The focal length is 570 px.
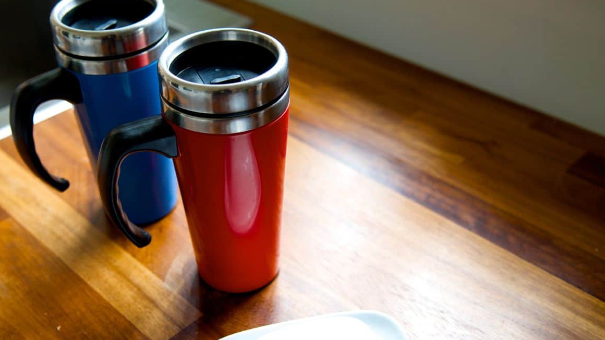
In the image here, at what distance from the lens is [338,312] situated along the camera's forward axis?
20.1 inches

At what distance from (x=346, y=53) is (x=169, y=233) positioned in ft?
1.41

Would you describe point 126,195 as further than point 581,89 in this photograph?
No

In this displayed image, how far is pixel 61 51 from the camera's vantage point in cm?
50

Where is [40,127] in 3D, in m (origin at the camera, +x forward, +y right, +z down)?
(0.72, -0.33, -0.05)

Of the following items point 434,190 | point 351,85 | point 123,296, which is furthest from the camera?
point 351,85

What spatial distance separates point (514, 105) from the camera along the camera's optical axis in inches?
30.9

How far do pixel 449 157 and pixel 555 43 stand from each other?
203 mm

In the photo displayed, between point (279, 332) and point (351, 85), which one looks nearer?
point (279, 332)

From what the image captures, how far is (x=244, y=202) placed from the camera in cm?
47

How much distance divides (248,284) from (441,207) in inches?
9.2

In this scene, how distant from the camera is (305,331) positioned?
0.44 metres

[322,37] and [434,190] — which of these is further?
[322,37]

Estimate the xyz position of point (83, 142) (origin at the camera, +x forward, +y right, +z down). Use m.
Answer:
(0.66, -0.25, -0.03)

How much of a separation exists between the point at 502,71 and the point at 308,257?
405mm

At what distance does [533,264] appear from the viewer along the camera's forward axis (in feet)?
1.87

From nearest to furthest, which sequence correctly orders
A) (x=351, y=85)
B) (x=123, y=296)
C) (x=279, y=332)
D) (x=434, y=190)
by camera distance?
(x=279, y=332)
(x=123, y=296)
(x=434, y=190)
(x=351, y=85)

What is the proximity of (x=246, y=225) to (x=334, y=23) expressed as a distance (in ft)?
1.74

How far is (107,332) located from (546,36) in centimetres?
62

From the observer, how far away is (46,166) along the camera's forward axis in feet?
2.20

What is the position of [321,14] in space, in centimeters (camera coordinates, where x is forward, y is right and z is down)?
(94, 3, -25)

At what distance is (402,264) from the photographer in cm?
57

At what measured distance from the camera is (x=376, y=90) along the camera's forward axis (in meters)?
0.80
